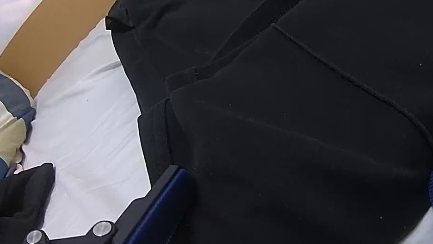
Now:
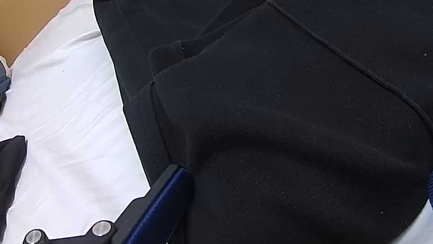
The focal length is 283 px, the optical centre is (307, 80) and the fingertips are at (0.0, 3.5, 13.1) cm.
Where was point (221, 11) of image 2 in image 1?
[232, 38]
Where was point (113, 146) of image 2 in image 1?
[137, 170]
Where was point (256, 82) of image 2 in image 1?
[263, 105]
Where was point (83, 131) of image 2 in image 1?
[108, 157]
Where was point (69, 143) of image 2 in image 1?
[96, 169]
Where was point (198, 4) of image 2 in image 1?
[210, 32]
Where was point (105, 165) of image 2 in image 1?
[131, 187]
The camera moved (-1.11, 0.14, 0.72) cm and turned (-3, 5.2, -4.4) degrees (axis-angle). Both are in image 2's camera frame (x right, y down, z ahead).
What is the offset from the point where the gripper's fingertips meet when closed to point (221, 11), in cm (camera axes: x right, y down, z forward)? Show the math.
Same point in image 1: (232, 38)
Lens distortion: too large to triangulate
Depth ≈ 19.4 cm
Right of the camera ≈ -6.2 cm
Down from the camera ≈ -4.9 cm
From the fingertips = (right, down, depth) - fingertips = (-6.2, -4.9, 19.4) - (0.0, 3.5, 13.1) = (-6.2, -8.4, 6.3) cm
If I closed now, would that point be between the fingertips? no
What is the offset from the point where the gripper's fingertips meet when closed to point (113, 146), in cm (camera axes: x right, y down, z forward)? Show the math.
Same point in image 1: (137, 170)
Lens distortion: too large to triangulate
Depth ≈ 16.0 cm
Right of the camera ≈ -13.5 cm
Down from the camera ≈ 4.6 cm
From the fingertips = (right, down, depth) - fingertips = (-13.5, 4.6, 16.0) - (0.0, 3.5, 13.1) = (-13.5, 1.1, 2.9) cm
If I closed now, would that point be between the fingertips? no
